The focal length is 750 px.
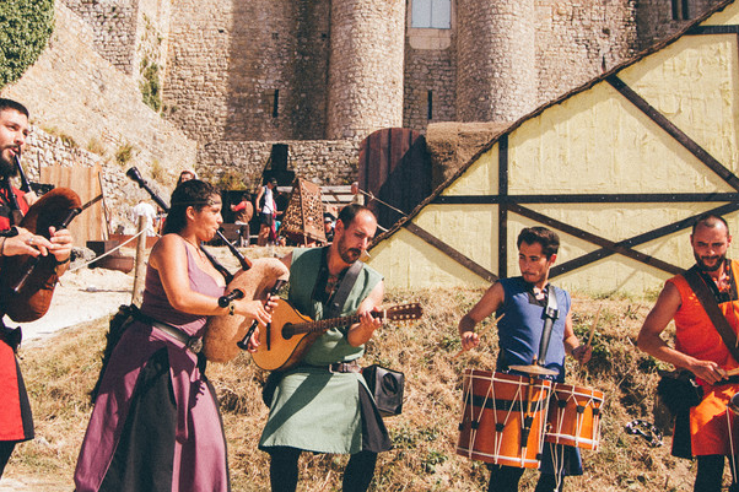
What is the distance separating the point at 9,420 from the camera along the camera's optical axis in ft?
8.75

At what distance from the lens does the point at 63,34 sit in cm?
1767

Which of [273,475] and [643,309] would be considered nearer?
[273,475]

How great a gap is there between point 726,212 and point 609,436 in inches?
130

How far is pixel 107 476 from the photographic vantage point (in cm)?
291

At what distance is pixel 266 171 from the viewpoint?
72.9 ft

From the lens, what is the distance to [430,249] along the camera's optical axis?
7826 mm

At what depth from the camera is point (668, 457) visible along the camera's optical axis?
5.31m

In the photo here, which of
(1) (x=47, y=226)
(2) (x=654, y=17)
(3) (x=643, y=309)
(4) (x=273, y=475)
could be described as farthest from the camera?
(2) (x=654, y=17)

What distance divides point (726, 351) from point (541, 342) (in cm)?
86

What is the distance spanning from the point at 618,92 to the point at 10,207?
21.6ft

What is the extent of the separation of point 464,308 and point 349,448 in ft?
11.6

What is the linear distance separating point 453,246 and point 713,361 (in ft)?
13.6

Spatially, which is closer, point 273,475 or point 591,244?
point 273,475

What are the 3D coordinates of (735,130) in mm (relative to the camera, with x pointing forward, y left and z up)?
(7733, -3586, 1146)

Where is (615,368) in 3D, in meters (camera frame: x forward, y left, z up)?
(6.04, -1.88, -0.94)

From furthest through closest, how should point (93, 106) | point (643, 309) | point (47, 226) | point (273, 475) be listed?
point (93, 106) > point (643, 309) > point (273, 475) > point (47, 226)

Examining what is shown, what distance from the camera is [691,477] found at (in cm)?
515

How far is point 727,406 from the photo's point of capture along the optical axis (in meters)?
3.65

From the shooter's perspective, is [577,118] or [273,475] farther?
[577,118]

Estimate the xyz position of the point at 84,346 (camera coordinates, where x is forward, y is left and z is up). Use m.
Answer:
(6.90, 2.71, -0.96)

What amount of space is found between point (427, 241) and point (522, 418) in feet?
14.3

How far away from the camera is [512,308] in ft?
12.4
